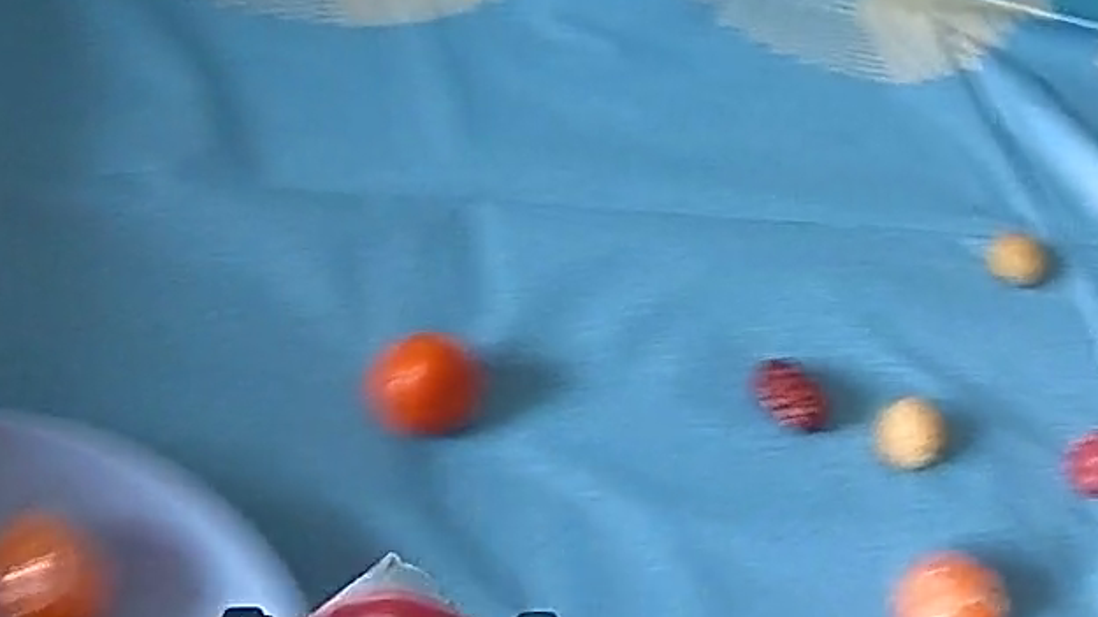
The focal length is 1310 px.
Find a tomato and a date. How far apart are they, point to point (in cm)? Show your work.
Tomato: at (424, 384), depth ≈ 45.3 cm
Date: at (789, 392), depth ≈ 49.3 cm
Gap across the image ≈ 14.3 cm
Depth gap = 49.3 - 45.3 = 4.0 cm
Distance = √(gap across the image² + depth gap²) = √(14.3² + 4.0²) = 14.8 cm
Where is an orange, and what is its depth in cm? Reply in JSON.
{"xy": [951, 603], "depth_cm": 42.6}
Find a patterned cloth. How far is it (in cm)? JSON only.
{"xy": [614, 137], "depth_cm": 58.7}
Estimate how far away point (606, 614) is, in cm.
42.9
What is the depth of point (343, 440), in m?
0.454
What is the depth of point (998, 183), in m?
0.630
